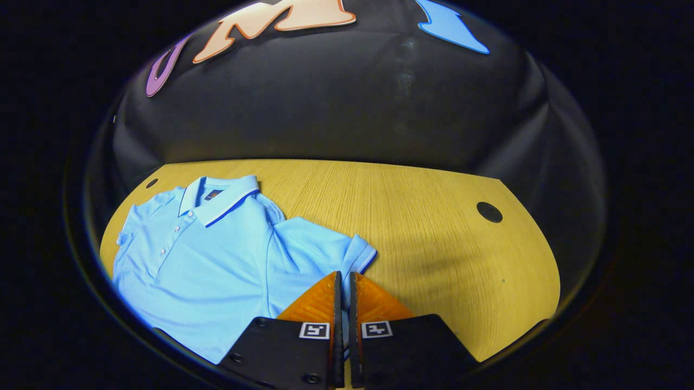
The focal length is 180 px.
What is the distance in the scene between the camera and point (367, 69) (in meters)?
0.216

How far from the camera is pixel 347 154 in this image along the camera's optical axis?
35.1cm

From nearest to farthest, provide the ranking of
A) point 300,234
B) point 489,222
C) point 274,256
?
point 274,256 < point 300,234 < point 489,222

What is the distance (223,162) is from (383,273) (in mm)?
439

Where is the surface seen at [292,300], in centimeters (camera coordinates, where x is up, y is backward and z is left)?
(-10.1, -12.3, 4.9)

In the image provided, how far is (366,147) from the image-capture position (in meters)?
0.336

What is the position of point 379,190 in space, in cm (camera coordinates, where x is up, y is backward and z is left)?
(1.5, -26.4, -5.0)

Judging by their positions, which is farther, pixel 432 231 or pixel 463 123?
pixel 463 123

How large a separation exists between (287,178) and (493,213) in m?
0.379

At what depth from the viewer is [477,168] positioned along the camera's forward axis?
36.7 centimetres

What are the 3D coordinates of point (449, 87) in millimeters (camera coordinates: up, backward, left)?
(248, -223, -198)

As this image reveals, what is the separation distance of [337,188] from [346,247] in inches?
4.78

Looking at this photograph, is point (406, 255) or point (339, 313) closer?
point (339, 313)

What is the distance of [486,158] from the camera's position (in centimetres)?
34.1

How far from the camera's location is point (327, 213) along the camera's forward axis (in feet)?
0.714

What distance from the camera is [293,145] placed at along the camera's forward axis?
33.3cm

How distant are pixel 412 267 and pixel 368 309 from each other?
9.1 centimetres

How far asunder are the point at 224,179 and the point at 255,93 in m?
0.204

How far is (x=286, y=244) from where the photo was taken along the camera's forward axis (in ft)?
0.577

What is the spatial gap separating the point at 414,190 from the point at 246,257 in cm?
26.5

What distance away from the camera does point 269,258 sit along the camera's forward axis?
0.155 metres

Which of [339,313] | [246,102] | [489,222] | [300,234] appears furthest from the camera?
[246,102]

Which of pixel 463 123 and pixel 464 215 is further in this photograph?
pixel 463 123
